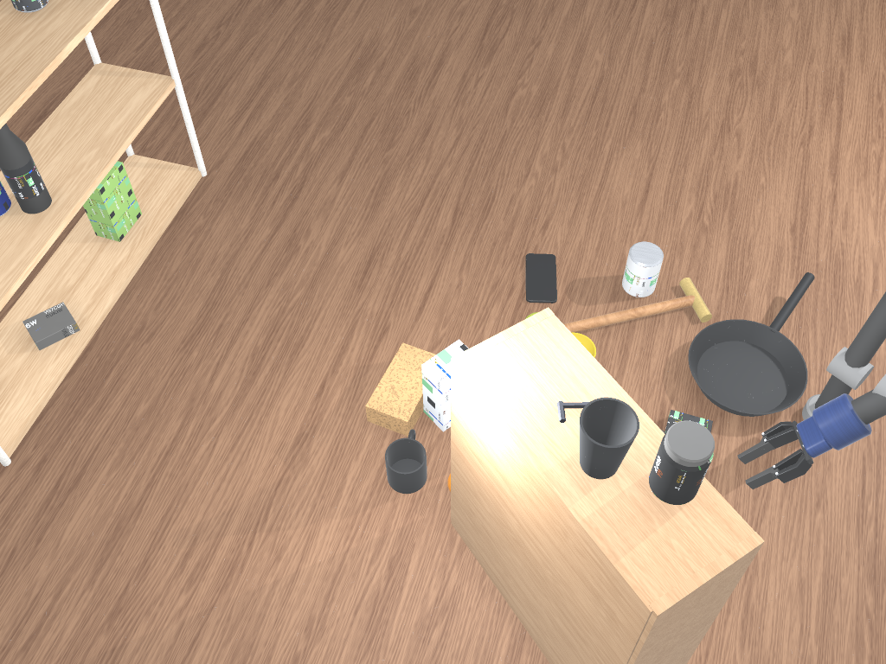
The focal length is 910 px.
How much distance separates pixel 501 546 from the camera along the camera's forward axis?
1486 mm

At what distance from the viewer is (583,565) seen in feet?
3.926

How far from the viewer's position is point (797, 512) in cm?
171.2

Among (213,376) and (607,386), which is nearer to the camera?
(607,386)

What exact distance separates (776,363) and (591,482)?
0.907 m

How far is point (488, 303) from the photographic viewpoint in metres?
2.027

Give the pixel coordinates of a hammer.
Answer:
(648, 310)

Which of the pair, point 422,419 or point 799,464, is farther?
point 422,419

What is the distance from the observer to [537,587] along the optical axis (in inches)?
55.64

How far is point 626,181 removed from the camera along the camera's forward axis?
2266mm

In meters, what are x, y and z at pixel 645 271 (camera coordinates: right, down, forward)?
(0.437, -0.131, 1.960)

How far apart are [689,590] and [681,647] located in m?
0.300

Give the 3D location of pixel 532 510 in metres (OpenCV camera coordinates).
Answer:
(0.125, 0.250, 1.275)

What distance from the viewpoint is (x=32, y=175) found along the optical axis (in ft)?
5.700

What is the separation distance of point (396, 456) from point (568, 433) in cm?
60.9

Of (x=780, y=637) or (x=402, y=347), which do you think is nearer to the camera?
(x=780, y=637)

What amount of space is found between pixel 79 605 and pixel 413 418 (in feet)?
2.264

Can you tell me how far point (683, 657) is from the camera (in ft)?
4.687

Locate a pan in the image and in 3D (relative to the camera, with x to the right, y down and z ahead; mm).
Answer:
(750,362), at (648, 65, 1919)
